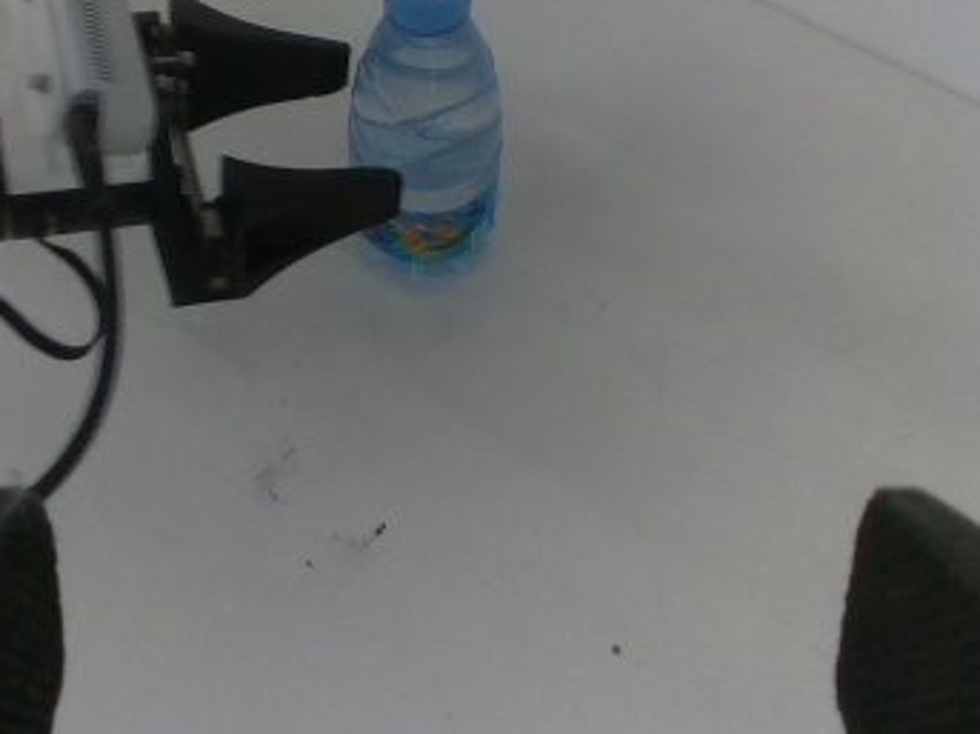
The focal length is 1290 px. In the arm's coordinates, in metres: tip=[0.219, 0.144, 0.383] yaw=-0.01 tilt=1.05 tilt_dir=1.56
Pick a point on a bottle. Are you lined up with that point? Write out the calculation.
Bottle: pixel (430, 129)
Going straight down, the gripper lands: below the image
Error right in the image ~ 0.011 m
Error up in the image ~ 0.302 m
Image right, in the arm's axes = (cos(yaw), sin(yaw)) = (cos(-0.01), sin(-0.01)) = (1.000, -0.010)
Image up, in the arm's axes = (-sin(yaw), cos(yaw)) = (0.010, 1.000)
Move = error right * image right + error up * image up = 0.011 * (1.000, -0.010) + 0.302 * (0.010, 1.000) = (0.014, 0.302) m
New position = tip + move = (0.219, 0.144) + (0.014, 0.302) = (0.233, 0.446) m
Distance to move = sqrt(0.014**2 + 0.302**2) = 0.302 m
Lined up (within 0.02 m)? 0.302 >= 0.02, so no
